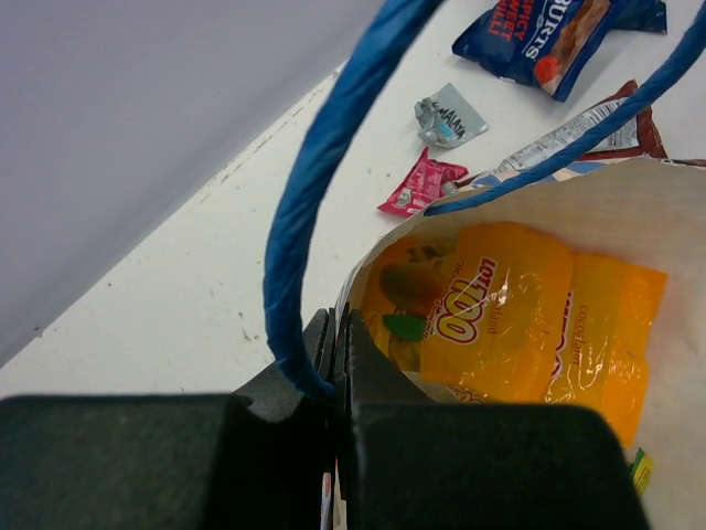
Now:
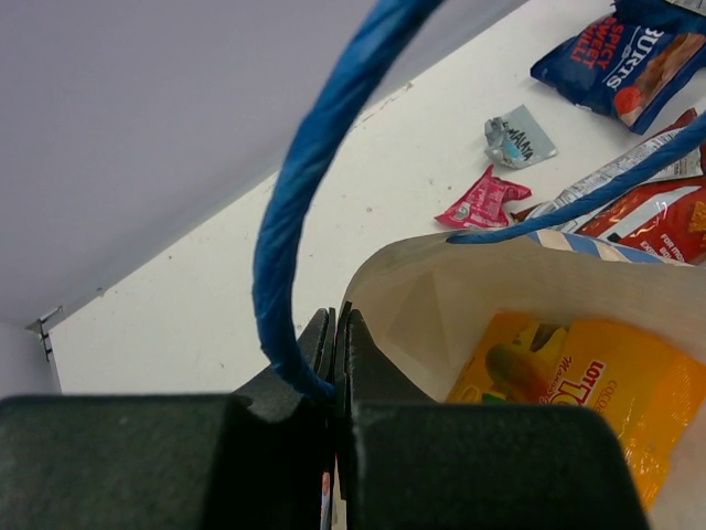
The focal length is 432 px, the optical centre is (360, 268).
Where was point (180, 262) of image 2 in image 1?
[121, 287]
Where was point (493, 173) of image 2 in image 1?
[429, 156]
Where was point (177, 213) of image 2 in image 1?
[110, 237]
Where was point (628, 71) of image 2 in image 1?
[543, 40]
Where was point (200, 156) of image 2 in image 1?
[125, 173]
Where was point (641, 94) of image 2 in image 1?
[558, 62]
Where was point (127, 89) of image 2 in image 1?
[28, 112]
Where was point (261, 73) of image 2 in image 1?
[178, 78]
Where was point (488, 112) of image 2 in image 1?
[416, 93]
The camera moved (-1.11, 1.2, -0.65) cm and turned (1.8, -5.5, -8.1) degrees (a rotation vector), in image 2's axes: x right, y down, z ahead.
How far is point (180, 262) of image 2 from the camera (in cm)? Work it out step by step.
Same point in image 1: (121, 287)
Lens distortion: small
Corrected for the turn = (121, 287) rotated by (-1.8, 5.5, 8.1) degrees = (171, 270)
Parallax in x = 171 − 180 = -9 px, too small to triangulate
Depth by eye ≈ 61.7 cm
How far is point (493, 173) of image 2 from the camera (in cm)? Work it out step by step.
Same point in image 1: (429, 156)
Lens distortion: small
Corrected for the turn = (429, 156) rotated by (-1.8, 5.5, 8.1) degrees = (486, 182)
Parallax in y = 182 − 173 = 9 px, too small to triangulate
Depth by eye ≈ 55.5 cm
